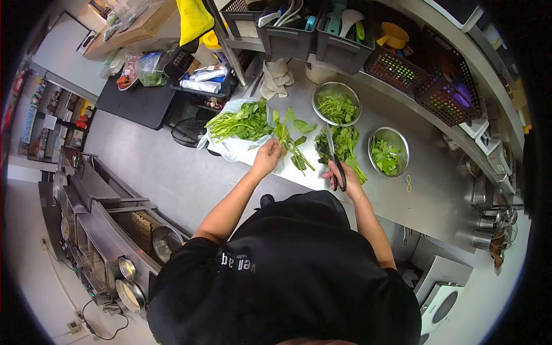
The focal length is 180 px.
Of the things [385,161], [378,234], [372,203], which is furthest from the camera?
[372,203]

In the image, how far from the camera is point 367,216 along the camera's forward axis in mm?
398

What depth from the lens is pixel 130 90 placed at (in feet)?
2.85

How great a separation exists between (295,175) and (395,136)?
457mm

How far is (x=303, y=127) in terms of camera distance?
472 mm

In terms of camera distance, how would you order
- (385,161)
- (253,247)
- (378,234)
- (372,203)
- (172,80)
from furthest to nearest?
(172,80) > (372,203) > (385,161) > (378,234) > (253,247)

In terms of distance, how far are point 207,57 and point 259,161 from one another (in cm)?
73.9

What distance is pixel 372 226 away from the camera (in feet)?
1.26

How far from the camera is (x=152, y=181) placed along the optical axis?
168.3cm

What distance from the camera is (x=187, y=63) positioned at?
30.14 inches

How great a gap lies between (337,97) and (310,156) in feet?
0.89

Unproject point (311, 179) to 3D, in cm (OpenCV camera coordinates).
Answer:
(16.0, 1.5, 63.0)

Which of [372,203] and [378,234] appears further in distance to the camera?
[372,203]

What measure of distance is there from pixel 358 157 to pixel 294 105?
13.16 inches

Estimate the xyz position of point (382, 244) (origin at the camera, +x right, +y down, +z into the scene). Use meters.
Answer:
(0.296, 0.180, 0.357)

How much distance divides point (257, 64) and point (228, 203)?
0.64 meters

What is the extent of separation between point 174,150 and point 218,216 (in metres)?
1.56

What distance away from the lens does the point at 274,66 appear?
0.63 m

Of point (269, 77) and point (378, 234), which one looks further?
point (269, 77)

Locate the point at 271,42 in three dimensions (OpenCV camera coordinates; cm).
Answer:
(0.9, -31.6, 33.4)

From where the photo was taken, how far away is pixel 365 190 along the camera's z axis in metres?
0.59

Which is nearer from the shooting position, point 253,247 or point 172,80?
point 253,247

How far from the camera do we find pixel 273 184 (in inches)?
56.80
